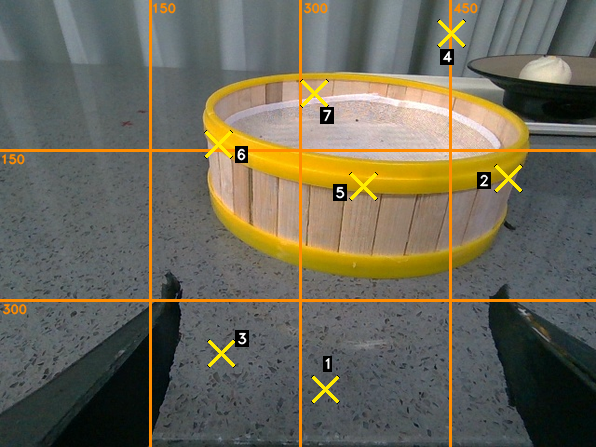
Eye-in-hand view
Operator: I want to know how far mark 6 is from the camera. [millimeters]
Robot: 210 millimetres.
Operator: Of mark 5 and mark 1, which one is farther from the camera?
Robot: Mark 5.
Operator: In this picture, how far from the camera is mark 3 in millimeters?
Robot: 157 millimetres.
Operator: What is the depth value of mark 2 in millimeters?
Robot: 202 millimetres.
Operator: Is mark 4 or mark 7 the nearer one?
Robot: Mark 7.
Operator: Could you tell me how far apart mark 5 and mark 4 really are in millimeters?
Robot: 661 millimetres.
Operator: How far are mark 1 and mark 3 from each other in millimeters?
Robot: 46 millimetres.
